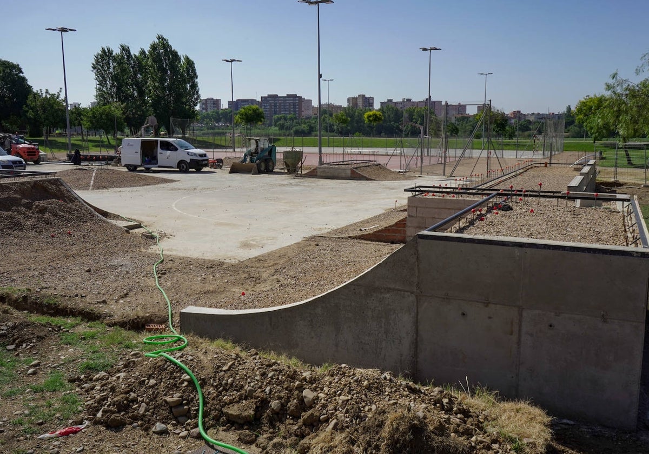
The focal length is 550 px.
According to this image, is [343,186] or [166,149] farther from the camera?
[166,149]

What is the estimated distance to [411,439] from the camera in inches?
172

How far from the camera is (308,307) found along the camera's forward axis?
7.09m

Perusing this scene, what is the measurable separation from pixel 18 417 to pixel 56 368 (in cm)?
117

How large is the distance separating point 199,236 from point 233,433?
955cm

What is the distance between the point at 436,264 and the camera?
6.34m

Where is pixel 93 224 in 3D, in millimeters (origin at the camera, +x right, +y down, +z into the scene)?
(-5968, -77, 14227)

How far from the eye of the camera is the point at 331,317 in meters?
6.97

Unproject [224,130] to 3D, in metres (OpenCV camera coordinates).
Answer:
(-11.79, -11.34, 64.75)

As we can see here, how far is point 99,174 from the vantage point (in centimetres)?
2759

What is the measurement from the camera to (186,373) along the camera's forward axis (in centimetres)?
582

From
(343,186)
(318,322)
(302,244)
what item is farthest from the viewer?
(343,186)

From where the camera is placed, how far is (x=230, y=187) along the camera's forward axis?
25703mm

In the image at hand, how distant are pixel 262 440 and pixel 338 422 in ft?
2.43

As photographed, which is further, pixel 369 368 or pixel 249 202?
pixel 249 202

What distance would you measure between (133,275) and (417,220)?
6559 mm

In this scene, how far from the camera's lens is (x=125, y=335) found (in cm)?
746

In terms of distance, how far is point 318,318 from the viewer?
23.1 feet

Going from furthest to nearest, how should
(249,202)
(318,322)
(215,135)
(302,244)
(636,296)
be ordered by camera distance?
(215,135), (249,202), (302,244), (318,322), (636,296)

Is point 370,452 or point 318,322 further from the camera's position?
point 318,322

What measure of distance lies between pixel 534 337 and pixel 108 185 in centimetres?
2391

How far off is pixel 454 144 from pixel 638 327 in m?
46.0

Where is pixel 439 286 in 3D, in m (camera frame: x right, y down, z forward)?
(1.33, 0.68, 6.34)
